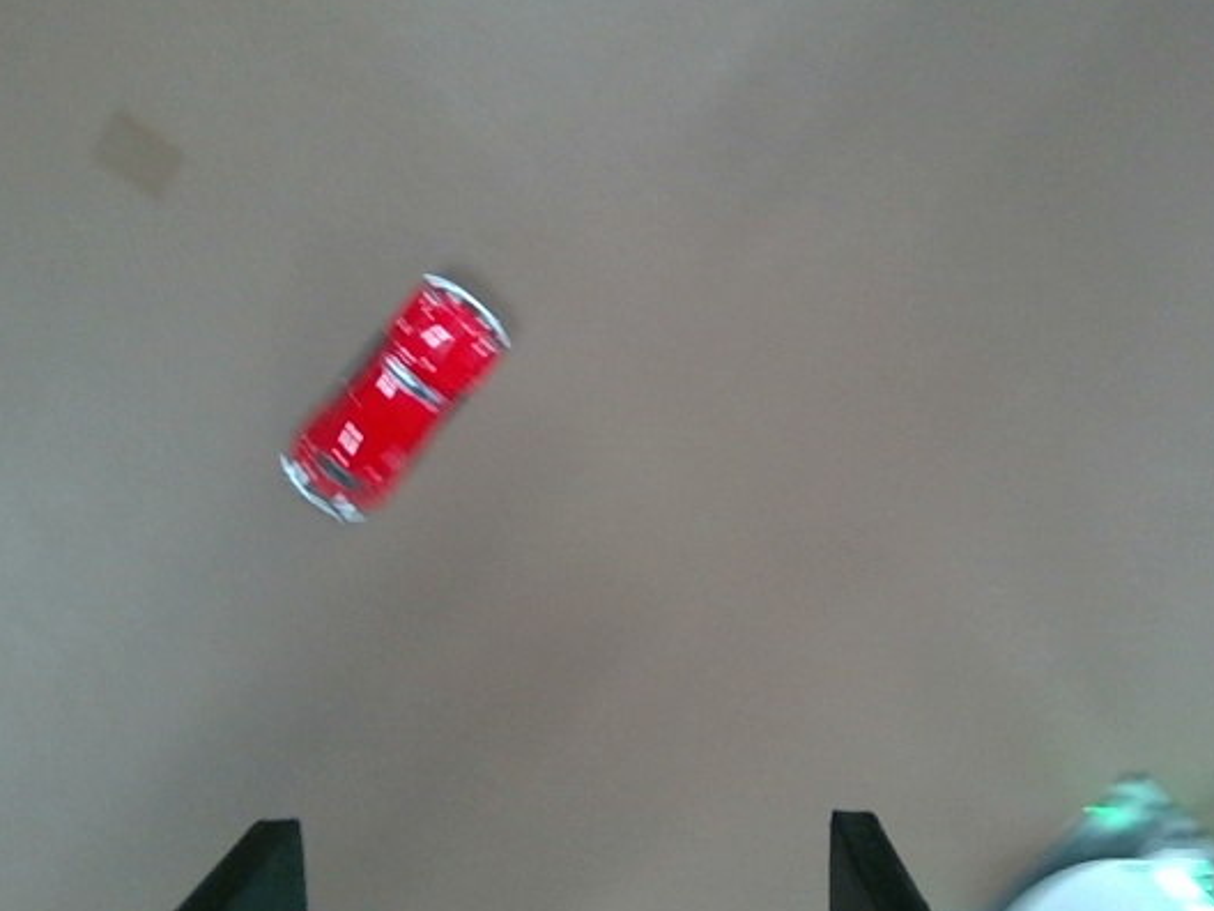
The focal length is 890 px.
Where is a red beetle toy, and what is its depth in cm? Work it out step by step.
Position in the image: (444, 341)
Edges: (312, 503), (476, 302)
Apparent size = sqrt((476 - 312)**2 + (503 - 302)**2) = 259 px
Physical size ~ 11.9 cm
Depth = focal length * physical size / apparent size = 890 * 11.9 / 259 = 40.9 cm
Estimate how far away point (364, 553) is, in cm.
42.8
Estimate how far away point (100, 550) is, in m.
0.402
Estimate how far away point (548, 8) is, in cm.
36.9
